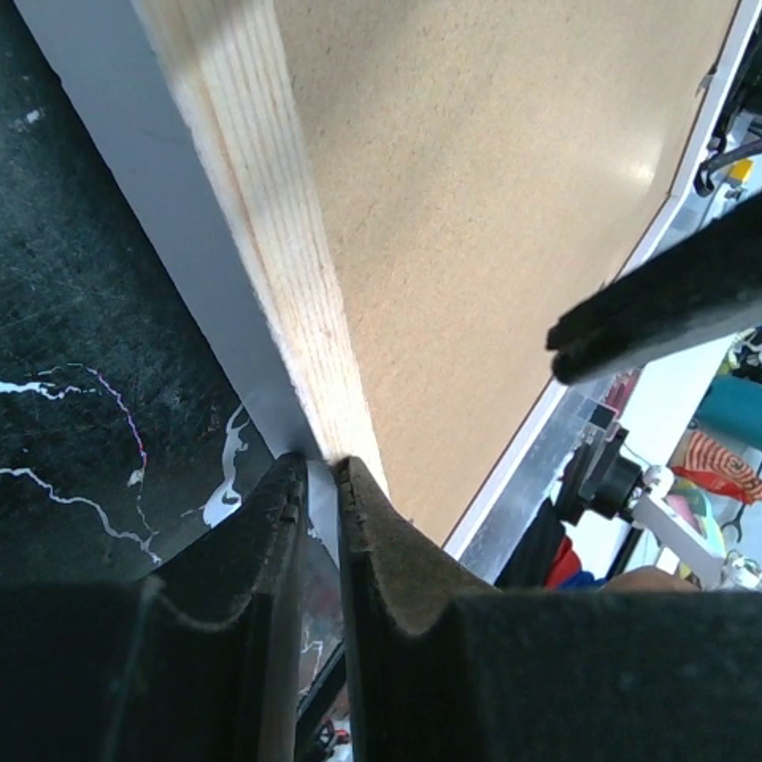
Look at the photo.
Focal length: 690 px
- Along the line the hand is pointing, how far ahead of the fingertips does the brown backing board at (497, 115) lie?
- 0.069 m
